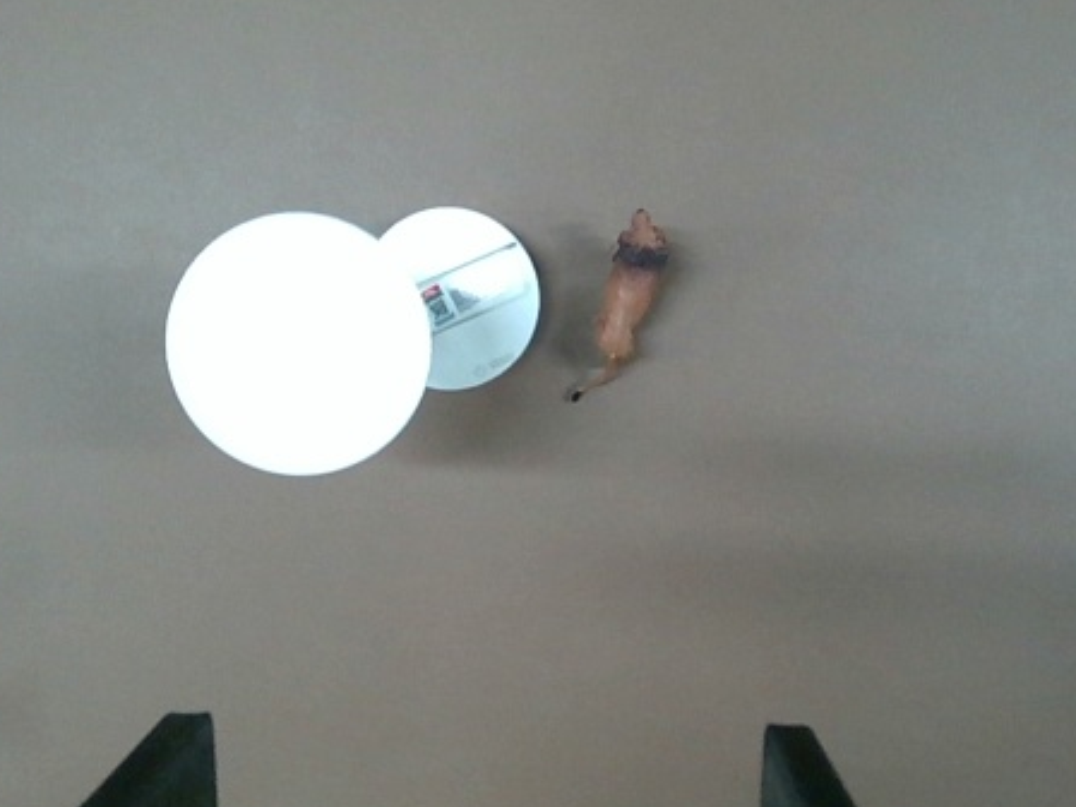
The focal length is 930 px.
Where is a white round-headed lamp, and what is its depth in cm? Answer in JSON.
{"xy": [296, 325], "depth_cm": 41.8}
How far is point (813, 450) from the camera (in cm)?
64.8
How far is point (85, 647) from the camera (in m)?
0.666
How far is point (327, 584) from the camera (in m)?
0.660
